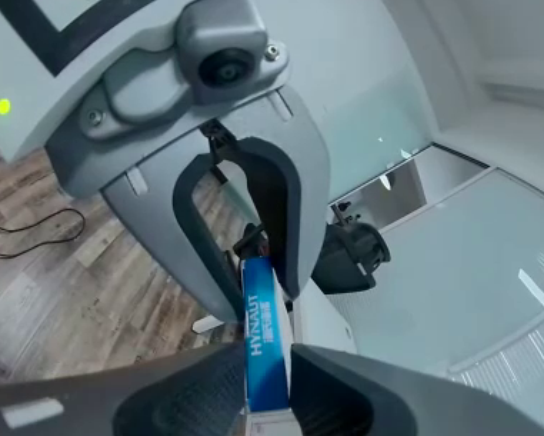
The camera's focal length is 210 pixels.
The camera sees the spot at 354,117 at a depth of 6.7 ft.
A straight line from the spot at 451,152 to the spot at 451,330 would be 6.0 ft long.
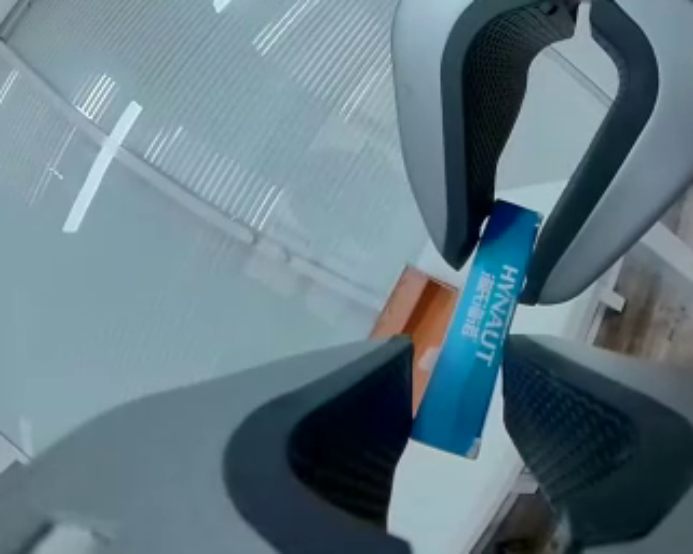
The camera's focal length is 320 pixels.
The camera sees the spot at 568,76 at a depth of 2.9 ft.
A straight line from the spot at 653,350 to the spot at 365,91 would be 4.1 ft long.
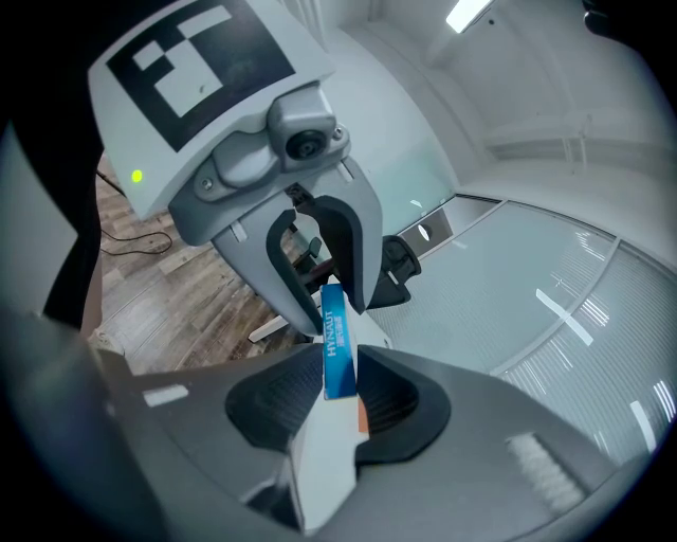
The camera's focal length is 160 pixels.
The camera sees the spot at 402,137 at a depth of 5.3 ft.
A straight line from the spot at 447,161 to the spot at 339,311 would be 8.8 ft long.
